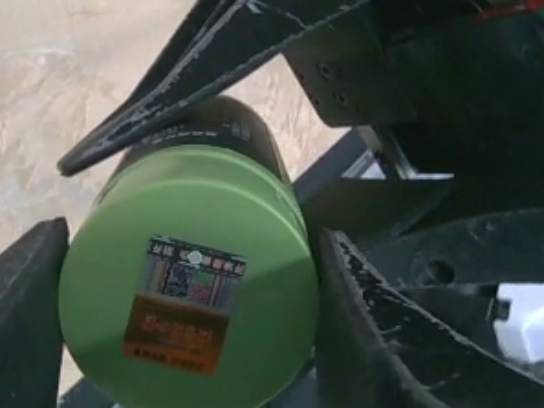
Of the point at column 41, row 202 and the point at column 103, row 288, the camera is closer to the point at column 103, row 288.
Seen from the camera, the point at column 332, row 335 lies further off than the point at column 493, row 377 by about 1.3 inches.
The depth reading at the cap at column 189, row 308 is 5.2 inches.
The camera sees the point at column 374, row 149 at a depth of 9.0 inches.
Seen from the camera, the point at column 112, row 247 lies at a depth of 5.1 inches.
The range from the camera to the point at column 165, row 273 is 5.1 inches.
